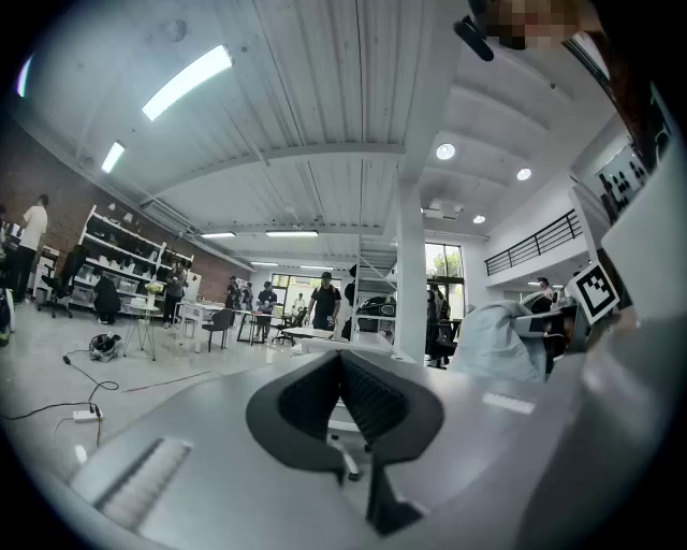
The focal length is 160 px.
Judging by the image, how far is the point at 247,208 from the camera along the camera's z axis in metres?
3.146

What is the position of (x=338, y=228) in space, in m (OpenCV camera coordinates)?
(-0.041, -1.009, 3.615)

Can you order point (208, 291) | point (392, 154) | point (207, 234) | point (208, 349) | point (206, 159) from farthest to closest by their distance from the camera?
point (208, 291) → point (207, 234) → point (208, 349) → point (206, 159) → point (392, 154)

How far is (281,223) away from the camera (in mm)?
3739

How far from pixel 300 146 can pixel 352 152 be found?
0.691 m

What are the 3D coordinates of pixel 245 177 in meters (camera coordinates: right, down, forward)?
(-1.603, -1.599, 2.278)

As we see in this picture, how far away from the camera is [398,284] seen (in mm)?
1646

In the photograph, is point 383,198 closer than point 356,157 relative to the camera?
No

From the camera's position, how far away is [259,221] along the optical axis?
3665mm

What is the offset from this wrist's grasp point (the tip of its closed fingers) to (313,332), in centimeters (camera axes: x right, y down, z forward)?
(-45.6, 96.5, 252.2)

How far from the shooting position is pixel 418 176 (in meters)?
1.799

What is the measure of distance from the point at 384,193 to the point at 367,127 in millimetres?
1191

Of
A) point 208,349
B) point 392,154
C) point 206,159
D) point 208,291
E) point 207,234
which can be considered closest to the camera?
point 392,154

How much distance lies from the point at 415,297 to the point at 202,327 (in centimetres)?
332.2

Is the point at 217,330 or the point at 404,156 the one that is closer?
the point at 404,156

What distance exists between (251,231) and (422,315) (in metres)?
4.119

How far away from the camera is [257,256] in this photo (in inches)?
184.98

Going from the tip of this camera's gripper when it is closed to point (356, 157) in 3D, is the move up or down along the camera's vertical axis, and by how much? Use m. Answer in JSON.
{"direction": "up", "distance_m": 1.407}

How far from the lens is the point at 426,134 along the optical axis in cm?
124.2

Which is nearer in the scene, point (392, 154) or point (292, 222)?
point (392, 154)

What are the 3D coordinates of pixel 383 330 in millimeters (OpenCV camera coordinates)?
(1727, 2314, 6147)

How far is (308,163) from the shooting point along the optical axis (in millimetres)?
2052

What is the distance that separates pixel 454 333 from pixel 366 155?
2.478 m

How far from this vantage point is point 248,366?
221.6 cm

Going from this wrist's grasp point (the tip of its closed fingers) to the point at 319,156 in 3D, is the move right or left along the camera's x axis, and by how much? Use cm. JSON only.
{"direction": "left", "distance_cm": 25.8}

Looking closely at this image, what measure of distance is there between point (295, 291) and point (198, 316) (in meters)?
2.786

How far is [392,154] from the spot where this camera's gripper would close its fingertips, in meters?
2.104
